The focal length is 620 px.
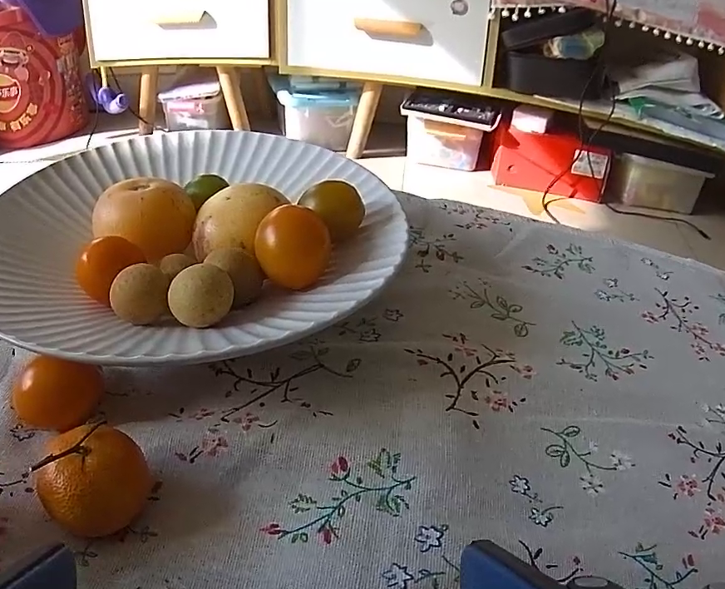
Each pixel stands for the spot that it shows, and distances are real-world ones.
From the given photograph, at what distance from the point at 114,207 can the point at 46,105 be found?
1.186 m

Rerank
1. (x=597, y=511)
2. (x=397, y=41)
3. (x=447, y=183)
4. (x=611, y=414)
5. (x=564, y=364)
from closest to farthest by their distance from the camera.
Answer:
1. (x=597, y=511)
2. (x=611, y=414)
3. (x=564, y=364)
4. (x=397, y=41)
5. (x=447, y=183)

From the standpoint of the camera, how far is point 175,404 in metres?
0.230

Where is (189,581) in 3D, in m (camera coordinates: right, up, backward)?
(-0.051, -0.086, -0.168)

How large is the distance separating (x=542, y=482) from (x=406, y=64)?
39.19 inches

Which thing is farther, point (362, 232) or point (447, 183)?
point (447, 183)

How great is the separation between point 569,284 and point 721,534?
0.531ft

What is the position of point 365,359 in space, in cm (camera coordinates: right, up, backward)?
(0.1, -2.6, -25.0)

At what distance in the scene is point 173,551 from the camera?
0.176 meters

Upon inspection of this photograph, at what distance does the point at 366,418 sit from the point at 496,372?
6.4 centimetres

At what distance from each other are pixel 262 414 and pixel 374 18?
3.199 feet

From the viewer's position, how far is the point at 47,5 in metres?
1.075

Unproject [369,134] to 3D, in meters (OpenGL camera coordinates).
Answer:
(0.020, 0.319, -1.209)

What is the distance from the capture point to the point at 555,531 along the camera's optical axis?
193mm

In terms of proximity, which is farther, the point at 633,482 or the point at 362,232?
the point at 362,232

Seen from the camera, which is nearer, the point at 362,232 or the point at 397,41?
the point at 362,232

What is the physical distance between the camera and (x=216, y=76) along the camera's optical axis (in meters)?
1.185

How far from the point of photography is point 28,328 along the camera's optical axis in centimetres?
20.8

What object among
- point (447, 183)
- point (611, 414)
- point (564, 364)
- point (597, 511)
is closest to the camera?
point (597, 511)

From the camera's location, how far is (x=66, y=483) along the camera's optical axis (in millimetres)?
164

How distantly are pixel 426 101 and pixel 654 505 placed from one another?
1.036 metres

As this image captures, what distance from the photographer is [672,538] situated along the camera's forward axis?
0.196 meters

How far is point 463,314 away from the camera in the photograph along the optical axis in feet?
0.949
